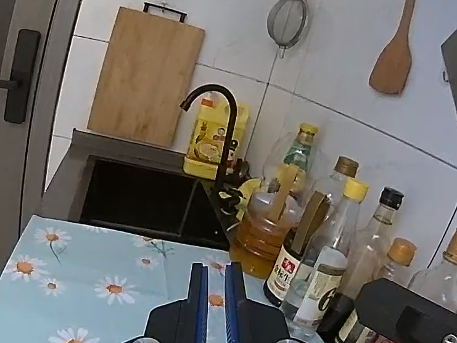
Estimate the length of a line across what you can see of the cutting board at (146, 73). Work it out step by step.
Physical span ≈ 36.3 cm
Opposite edges: (129, 139), (162, 16)
Span in the image = √((162 - 129)² + (139 - 16)²) = 127 px
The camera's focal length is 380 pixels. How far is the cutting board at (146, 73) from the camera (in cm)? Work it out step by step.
Distance from the camera = focal length × physical span / span in the image = 380 × 36.3 / 127 = 108.6 cm
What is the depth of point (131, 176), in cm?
105.2
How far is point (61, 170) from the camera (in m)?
0.872
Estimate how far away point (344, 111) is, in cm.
71.8
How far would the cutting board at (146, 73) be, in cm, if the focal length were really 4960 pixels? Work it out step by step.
Distance from the camera = focal length × physical span / span in the image = 4960 × 36.3 / 127 = 1417.7 cm
